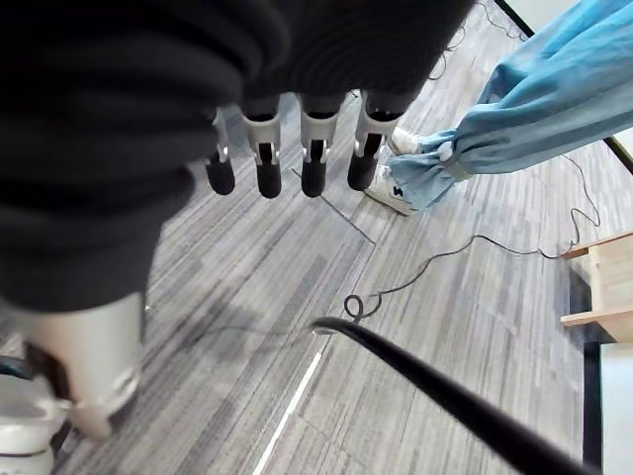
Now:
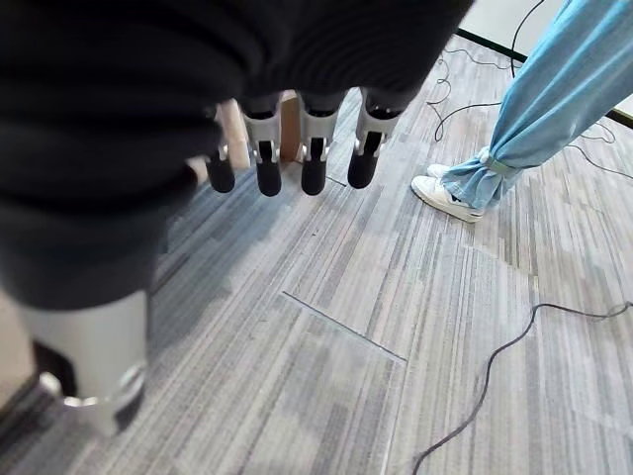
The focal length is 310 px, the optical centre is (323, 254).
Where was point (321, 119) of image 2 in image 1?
on the gripper
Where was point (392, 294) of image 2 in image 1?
hidden
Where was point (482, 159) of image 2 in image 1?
on the gripper
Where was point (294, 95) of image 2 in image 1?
on the gripper
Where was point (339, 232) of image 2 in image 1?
hidden
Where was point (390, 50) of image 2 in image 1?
on the gripper
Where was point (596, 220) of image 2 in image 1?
on the gripper
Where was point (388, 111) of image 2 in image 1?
on the gripper
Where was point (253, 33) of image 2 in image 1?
on the gripper
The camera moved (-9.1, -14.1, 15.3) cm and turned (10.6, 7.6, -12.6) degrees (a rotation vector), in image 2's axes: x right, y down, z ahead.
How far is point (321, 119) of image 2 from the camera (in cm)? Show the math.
Match in image 1: it moves with the camera, so can't triangulate
Estimated depth ≈ 14.2 cm
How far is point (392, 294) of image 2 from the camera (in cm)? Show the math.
Match in image 1: hidden, so can't triangulate
Estimated depth ≈ 61.0 cm
